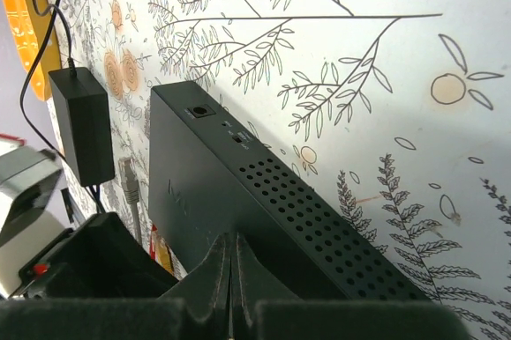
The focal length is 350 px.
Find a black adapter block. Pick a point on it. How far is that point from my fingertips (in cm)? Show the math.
Where the fingertips would meet: pixel (232, 240), depth ~ 14.9 cm
Black adapter block: pixel (79, 97), depth ~ 30.1 cm
Forward = object depth - fingertip depth = 30.1 - 14.9 = 15.2 cm
Right of the fingertips ~ -13.5 cm
Down from the fingertips ~ -10.5 cm
Distance = sqrt(forward**2 + right**2 + down**2) = sqrt(15.2**2 + (-13.5)**2 + (-10.5)**2) = 22.9 cm
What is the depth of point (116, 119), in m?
0.315
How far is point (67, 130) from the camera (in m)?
0.330
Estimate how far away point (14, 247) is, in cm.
19.0
